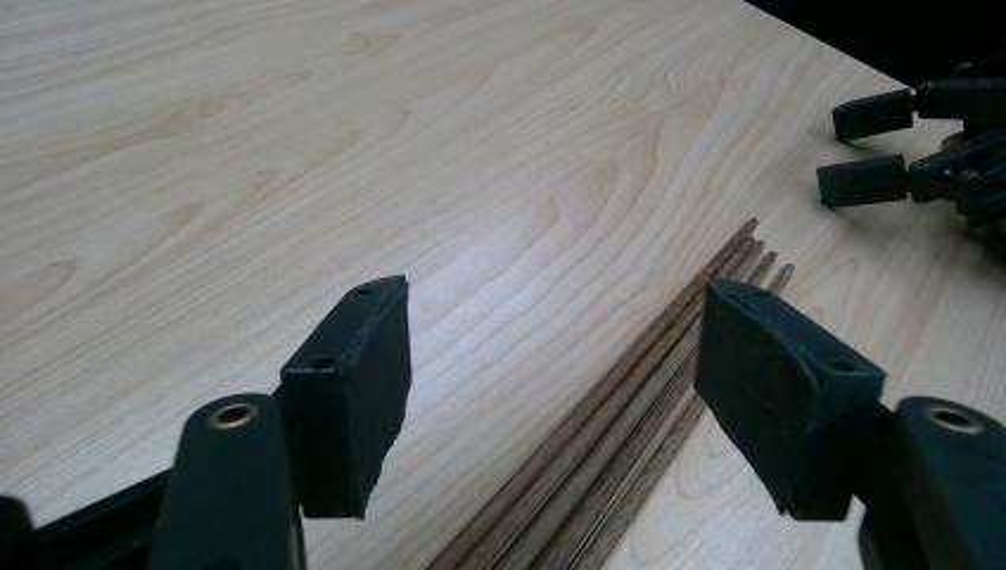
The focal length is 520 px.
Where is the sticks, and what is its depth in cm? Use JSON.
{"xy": [618, 402], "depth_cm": 19.4}
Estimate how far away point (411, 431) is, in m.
0.180
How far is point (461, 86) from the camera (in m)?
0.304
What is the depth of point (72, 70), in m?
0.259
